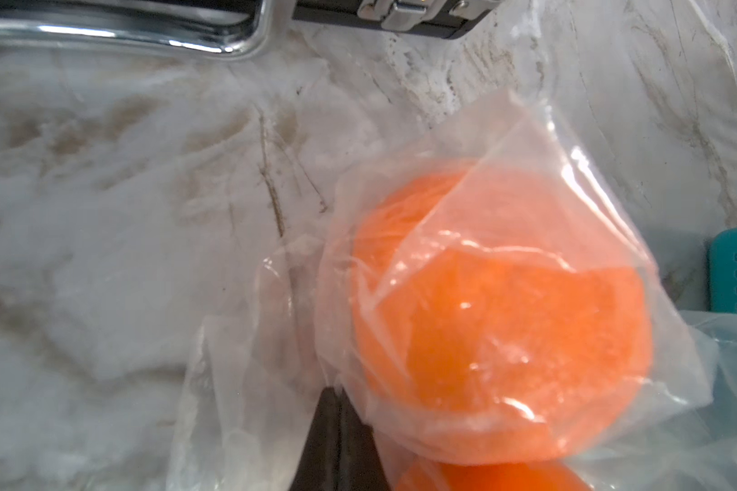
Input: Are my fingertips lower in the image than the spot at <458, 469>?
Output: no
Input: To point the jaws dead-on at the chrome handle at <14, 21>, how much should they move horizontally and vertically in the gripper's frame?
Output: 8.8 centimetres left / 9.8 centimetres up
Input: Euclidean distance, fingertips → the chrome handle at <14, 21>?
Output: about 13.6 centimetres
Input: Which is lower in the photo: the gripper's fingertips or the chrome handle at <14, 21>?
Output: the gripper's fingertips
